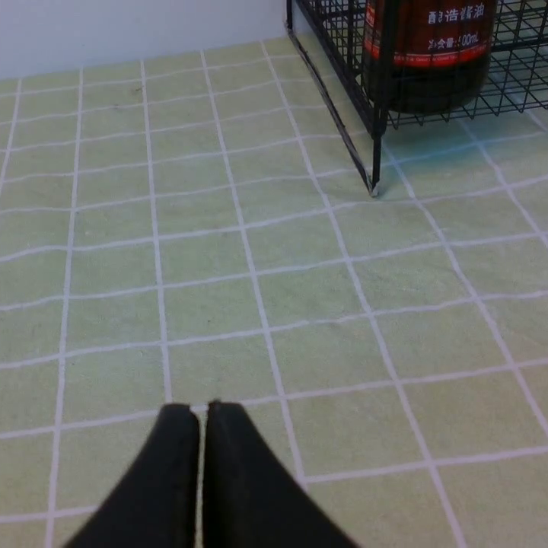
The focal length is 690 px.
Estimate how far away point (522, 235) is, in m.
0.35
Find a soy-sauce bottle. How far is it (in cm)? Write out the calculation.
Position in the image: (445, 27)
Edge pixels: (362, 57), (489, 57)
Size in the image = 489 - 362 = 127 px
Actual size ≈ 6.2 cm
Distance = focal length × actual size / size in the image = 690 × 6.2 / 127 = 33.7 cm
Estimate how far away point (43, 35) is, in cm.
54.1
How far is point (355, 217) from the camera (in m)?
0.38
